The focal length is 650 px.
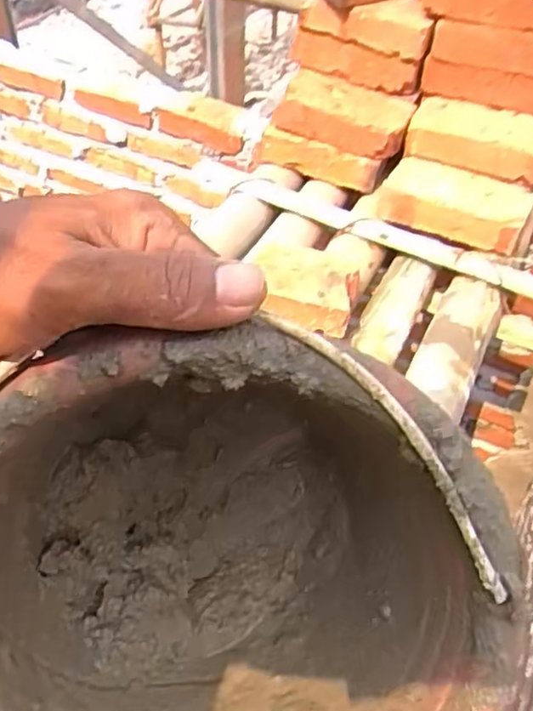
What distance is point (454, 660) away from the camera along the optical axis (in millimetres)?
289

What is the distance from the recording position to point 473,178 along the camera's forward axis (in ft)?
2.485

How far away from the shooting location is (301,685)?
1.156ft

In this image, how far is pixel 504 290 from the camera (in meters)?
0.701

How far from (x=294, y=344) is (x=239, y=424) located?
0.166m

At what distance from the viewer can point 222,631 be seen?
38.7cm

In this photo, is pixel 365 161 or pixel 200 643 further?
pixel 365 161

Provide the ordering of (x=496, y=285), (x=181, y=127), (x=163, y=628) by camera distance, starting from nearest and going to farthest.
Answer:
(x=163, y=628)
(x=496, y=285)
(x=181, y=127)

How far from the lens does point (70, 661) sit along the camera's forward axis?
0.337 meters

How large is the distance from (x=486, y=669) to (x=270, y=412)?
0.564 feet

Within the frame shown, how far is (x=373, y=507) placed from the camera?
1.209ft

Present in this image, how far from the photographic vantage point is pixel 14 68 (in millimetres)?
1176

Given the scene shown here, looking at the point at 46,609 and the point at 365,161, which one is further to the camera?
the point at 365,161

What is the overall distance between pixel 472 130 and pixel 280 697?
64.4cm

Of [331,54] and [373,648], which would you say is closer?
[373,648]

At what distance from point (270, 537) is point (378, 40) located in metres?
0.628

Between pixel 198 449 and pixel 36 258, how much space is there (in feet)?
0.671

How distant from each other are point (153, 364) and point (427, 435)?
0.103m

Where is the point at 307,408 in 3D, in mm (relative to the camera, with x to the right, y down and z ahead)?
(24, 31, 383)

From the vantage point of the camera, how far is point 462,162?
0.767 meters

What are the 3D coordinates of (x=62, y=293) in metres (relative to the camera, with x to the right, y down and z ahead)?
(-0.061, -0.018, 0.194)

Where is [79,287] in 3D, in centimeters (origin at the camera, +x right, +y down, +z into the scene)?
(-5.6, -2.1, 19.6)

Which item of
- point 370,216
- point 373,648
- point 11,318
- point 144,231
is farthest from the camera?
point 370,216
